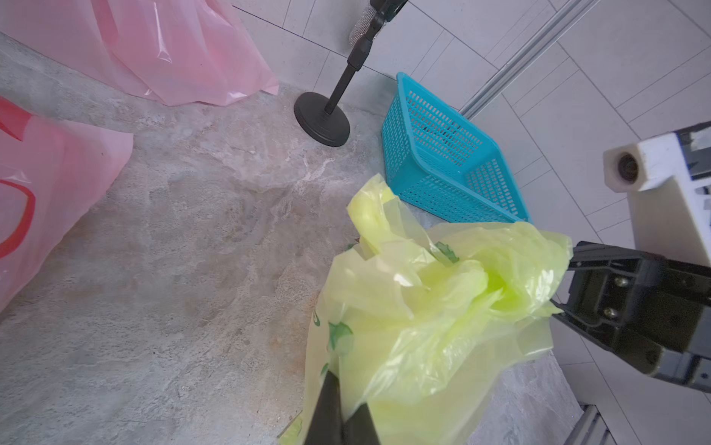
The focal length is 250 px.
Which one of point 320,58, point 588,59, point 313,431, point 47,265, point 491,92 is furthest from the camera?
point 491,92

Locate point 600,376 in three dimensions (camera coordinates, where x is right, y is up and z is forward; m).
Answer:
(0.516, -0.302, 0.546)

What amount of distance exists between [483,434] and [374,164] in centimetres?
43.7

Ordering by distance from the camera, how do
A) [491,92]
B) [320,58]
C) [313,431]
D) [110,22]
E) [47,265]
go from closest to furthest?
[313,431] → [47,265] → [110,22] → [320,58] → [491,92]

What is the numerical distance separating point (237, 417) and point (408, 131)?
40.8 cm

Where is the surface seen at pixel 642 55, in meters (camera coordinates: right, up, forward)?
(0.534, 0.290, 0.506)

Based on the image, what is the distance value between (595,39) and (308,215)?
2.258ft

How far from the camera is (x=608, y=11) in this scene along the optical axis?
0.546m

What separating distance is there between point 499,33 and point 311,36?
423mm

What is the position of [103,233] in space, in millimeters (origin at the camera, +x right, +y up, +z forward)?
(-231, -9, 223)

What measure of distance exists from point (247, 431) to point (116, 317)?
145mm

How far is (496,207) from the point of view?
47.7 centimetres

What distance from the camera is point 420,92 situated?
555 mm

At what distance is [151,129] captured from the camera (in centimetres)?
29.1

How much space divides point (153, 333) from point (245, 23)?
0.431 meters

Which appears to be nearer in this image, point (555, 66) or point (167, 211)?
point (167, 211)

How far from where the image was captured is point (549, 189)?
606 mm

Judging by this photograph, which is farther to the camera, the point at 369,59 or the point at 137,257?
the point at 369,59

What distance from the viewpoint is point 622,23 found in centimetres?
53.0

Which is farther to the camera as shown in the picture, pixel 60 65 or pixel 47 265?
pixel 60 65

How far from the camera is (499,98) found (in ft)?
2.304

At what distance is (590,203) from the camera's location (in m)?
0.550

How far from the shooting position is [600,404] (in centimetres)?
54.7
